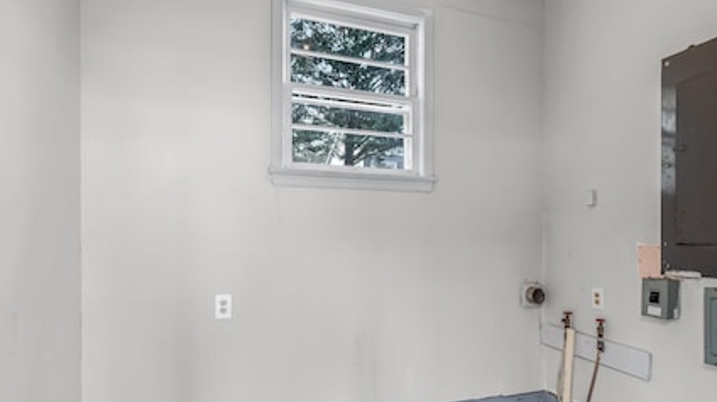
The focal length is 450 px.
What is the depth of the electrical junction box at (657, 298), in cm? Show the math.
Edges: (661, 276), (661, 320)
True size ~ 20.4 cm
Size in the image = 320 - 276 = 44 px
Distance from the camera = focal length * true size / size in the image = 450 * 20.4 / 44 = 208.6 cm
